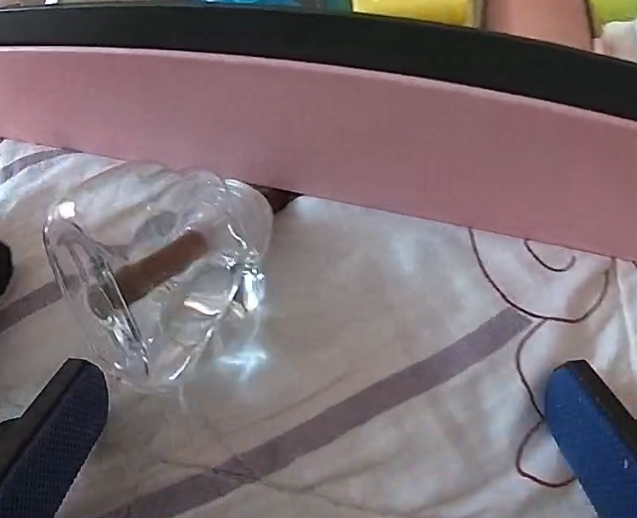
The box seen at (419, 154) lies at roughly 12 centimetres from the camera.
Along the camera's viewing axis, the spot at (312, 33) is 10 centimetres out.
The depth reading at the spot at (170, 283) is 12 centimetres.
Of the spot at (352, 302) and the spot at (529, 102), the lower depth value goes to the spot at (529, 102).
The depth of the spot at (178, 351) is 12 centimetres.
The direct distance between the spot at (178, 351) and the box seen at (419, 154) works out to 7 centimetres.
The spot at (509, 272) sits 13 centimetres from the camera.
